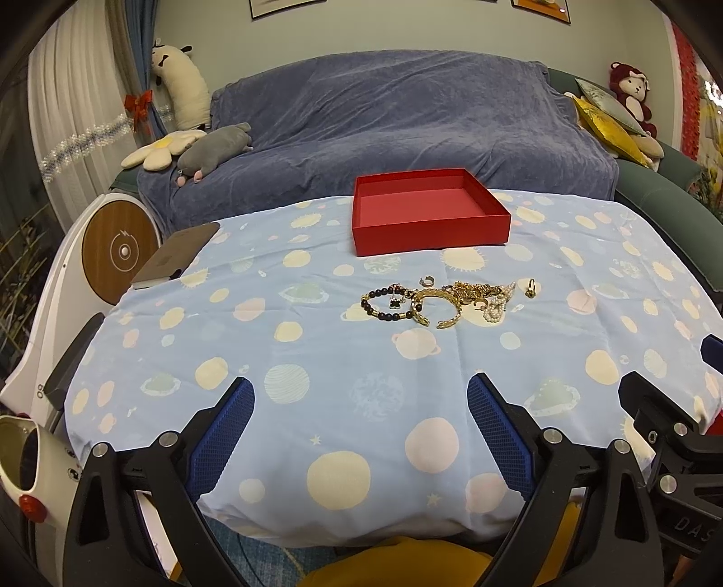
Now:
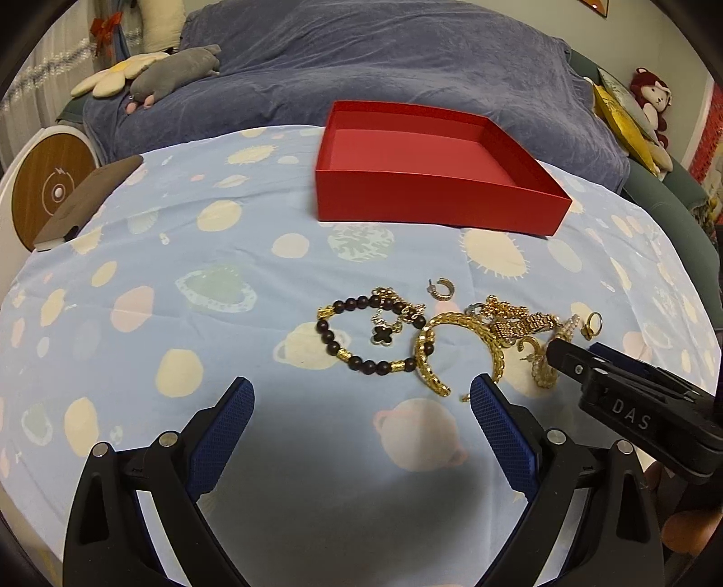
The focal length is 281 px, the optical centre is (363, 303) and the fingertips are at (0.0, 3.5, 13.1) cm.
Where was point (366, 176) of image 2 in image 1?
[383, 227]
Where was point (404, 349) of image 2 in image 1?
[406, 308]
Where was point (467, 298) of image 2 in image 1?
[442, 284]
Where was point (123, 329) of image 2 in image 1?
[245, 319]
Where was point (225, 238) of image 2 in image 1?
[304, 270]
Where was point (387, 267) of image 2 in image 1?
[397, 274]
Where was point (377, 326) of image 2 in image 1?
[392, 300]
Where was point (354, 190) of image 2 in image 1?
[374, 237]
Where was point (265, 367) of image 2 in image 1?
[336, 323]
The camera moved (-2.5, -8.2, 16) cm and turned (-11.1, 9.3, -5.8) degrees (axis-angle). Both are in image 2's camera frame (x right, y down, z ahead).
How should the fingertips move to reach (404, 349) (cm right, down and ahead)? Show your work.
Match in image 1: (406, 308)
Lens distortion: small
Without the rotation = (406, 308) rotated by (11.1, -9.3, 5.8) degrees = (362, 255)
Parallax in y = 255 - 349 = -94 px
Pixels from centre = 255 - 303 = -48 px
Depth = (focal length * move down - pixels from centre * move ahead) / parallax = (281 * (-8.2) - (-48) * 16) / (-94) = (-2304.2 - (-768)) / (-94) = -1536.2 / (-94) = 16.3 cm
Right of the camera = (x - centre x) * depth / focal length = (404 - 363) * 16.3 / 281 = 2.4 cm
Down from the camera = (y - centre y) * depth / focal length = (349 - 303) * 16.3 / 281 = 2.7 cm
Offset = (right, down, depth) - fingertips = (2.4, 2.7, 16.3) - (0.0, 3.5, 13.1) = (2.4, -0.8, 3.2) cm
Would the fingertips close on that exact spot? no
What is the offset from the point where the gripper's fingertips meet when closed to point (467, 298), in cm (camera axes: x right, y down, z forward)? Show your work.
Match in image 1: (442, 284)
Lens distortion: small
Without the rotation = (442, 284) rotated by (11.1, -9.3, 5.8) degrees = (400, 235)
Parallax in x = 400 - 467 = -67 px
Pixels from centre = 400 - 363 = 37 px
Depth = (focal length * move right - pixels from centre * move ahead) / parallax = (281 * (-2.5) - 37 * 16) / (-67) = (-702.5 - 592) / (-67) = -1294.5 / (-67) = 19.3 cm
Right of the camera: about 7.5 cm
Down from the camera: about -0.4 cm
Offset = (right, down, depth) - fingertips = (7.5, -0.4, 19.3) - (0.0, 3.5, 13.1) = (7.5, -3.9, 6.2) cm
Would the fingertips close on that exact spot? no
